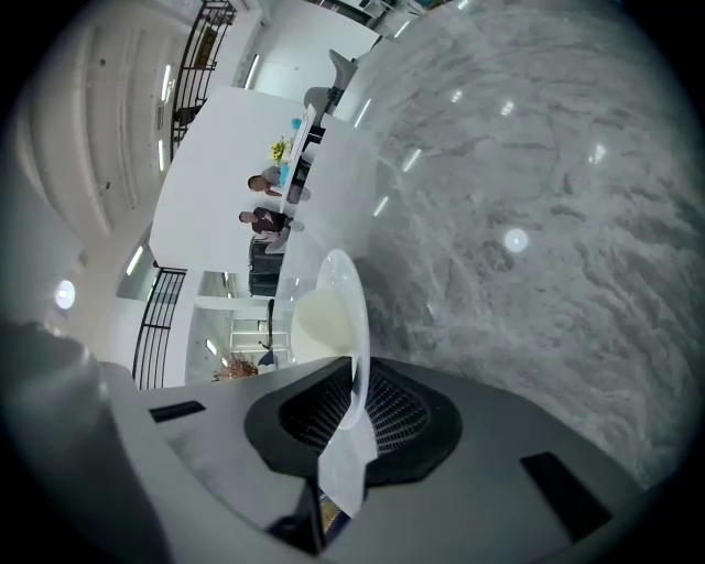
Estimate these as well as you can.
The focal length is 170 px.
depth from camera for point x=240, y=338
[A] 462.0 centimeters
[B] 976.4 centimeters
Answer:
A
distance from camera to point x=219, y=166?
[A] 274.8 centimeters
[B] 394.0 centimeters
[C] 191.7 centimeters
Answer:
C
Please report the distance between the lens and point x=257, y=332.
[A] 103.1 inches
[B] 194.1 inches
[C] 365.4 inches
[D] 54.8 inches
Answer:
B
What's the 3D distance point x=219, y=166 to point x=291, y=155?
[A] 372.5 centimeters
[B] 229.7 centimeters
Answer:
B
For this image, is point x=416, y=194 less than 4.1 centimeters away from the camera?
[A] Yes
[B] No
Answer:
B
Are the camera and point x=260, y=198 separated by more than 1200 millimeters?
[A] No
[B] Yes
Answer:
B
